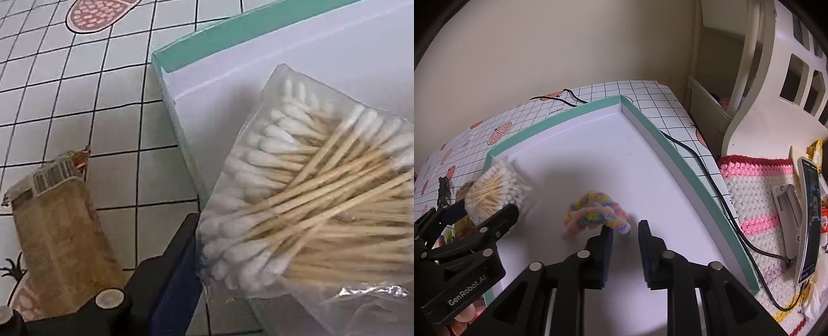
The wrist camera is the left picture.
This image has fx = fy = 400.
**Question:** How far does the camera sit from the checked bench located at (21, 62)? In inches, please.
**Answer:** 10.0 inches

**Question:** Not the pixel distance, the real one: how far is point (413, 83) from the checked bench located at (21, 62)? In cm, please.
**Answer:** 25.0 centimeters

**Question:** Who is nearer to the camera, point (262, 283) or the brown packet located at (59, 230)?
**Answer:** point (262, 283)

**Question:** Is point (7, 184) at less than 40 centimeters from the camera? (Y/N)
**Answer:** Y

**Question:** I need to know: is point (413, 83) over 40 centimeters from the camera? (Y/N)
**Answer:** N

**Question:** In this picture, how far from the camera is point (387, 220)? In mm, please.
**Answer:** 99 millimeters

